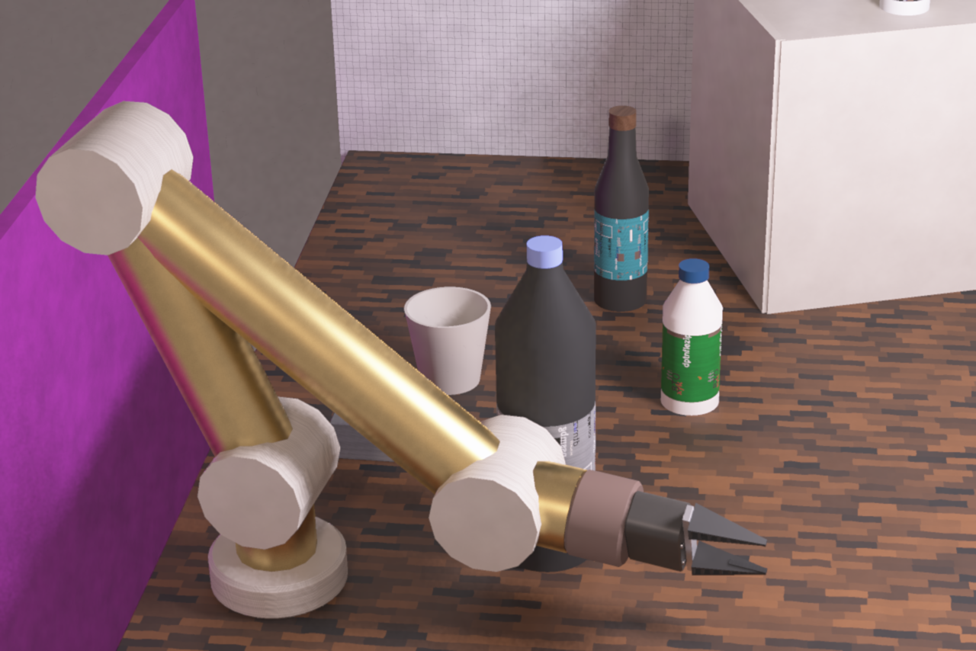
the cup @ (x=449, y=335) distance from point (x=934, y=216) ... 0.6 metres.
the cup @ (x=449, y=335) depth (from camera) ... 2.0 metres.
estimated depth of the bottle @ (x=691, y=343) ... 2.0 metres.
point (x=766, y=497)-point (x=714, y=139) closer to camera ... Point (x=766, y=497).
point (x=477, y=338) distance from the bottle @ (x=691, y=343) ... 0.2 metres.
direct distance point (x=838, y=270)–point (x=766, y=497) ... 0.4 metres.
sensor-to-point (x=849, y=214) distance ... 2.2 metres.
